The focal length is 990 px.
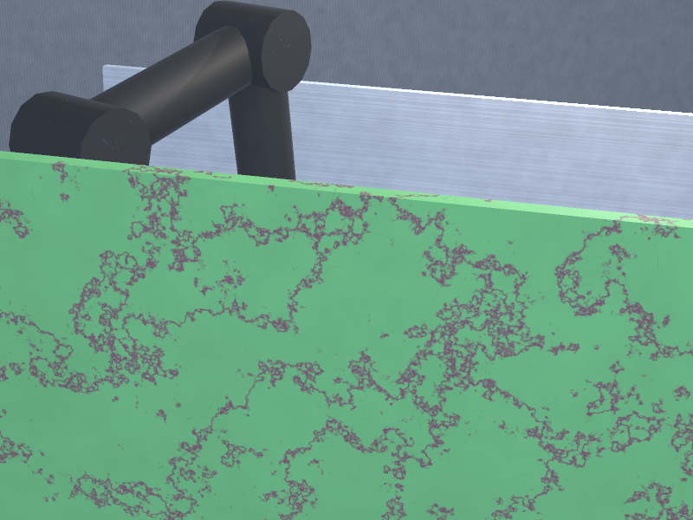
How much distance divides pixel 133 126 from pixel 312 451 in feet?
1.406

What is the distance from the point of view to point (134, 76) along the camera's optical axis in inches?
45.18

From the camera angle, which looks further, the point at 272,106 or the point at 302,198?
the point at 272,106

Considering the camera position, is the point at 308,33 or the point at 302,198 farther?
the point at 308,33

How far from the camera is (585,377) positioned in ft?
2.620

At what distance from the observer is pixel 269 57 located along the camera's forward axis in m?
1.238

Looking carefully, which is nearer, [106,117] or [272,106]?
[106,117]

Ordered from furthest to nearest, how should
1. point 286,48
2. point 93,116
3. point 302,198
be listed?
point 286,48 → point 93,116 → point 302,198

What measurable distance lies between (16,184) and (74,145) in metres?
0.211

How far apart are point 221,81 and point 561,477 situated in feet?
2.090

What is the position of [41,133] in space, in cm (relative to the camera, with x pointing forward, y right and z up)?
(106.1, -32.6, 13.5)

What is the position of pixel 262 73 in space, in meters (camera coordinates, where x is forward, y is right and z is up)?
(1.236, -0.105, 0.233)

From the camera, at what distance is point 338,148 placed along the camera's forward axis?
1.859 meters

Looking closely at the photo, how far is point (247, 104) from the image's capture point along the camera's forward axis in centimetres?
129.4

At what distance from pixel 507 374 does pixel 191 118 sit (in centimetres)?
56.2

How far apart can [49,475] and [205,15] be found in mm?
628

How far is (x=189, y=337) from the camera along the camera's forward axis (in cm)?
85.4

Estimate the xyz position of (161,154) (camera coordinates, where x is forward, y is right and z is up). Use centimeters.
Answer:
(193.0, -36.0, 20.5)

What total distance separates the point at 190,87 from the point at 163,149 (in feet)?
2.555

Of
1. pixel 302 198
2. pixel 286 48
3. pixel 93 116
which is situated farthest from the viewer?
pixel 286 48

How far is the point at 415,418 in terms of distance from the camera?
0.841m

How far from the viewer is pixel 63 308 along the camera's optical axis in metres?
0.867

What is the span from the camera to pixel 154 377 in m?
0.875
